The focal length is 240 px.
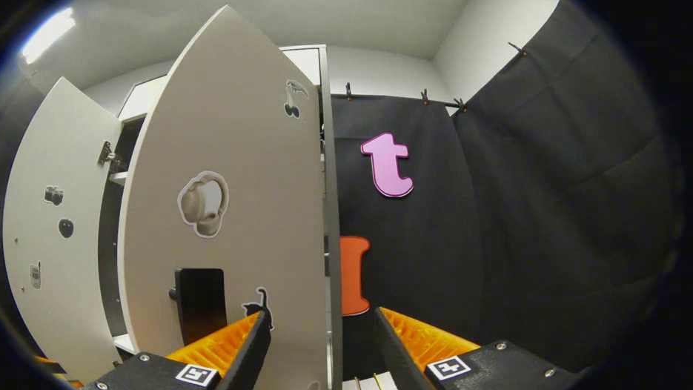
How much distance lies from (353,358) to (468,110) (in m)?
1.240

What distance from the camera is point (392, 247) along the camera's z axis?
30.38 inches

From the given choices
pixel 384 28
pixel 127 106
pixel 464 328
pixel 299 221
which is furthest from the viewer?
pixel 384 28

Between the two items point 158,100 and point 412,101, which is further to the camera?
point 412,101

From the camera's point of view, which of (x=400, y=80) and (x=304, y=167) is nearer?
(x=304, y=167)

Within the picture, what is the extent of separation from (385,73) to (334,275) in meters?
1.742

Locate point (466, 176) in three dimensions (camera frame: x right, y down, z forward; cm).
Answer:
(48.7, -8.4, 87.0)

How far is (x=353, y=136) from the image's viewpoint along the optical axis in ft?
2.939

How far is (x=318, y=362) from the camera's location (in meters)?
0.236

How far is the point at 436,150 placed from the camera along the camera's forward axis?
3.005ft

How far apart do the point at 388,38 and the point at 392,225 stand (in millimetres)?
1723

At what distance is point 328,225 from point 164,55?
2136mm

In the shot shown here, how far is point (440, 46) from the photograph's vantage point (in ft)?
4.986

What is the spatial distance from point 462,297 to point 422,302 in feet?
0.525

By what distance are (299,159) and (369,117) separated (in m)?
0.733

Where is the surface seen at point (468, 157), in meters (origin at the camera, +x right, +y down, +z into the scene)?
(0.527, -0.182, 0.918)

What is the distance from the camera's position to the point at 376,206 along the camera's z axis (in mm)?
813

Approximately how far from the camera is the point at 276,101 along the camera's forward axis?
0.268 meters

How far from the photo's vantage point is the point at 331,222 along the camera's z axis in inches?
12.45

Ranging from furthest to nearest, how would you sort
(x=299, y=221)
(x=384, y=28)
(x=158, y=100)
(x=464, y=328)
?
(x=384, y=28), (x=464, y=328), (x=299, y=221), (x=158, y=100)

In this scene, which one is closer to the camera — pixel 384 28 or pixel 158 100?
pixel 158 100

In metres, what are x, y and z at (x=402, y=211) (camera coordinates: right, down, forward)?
(0.198, 0.065, 0.813)

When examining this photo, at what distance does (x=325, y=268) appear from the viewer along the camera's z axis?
298mm
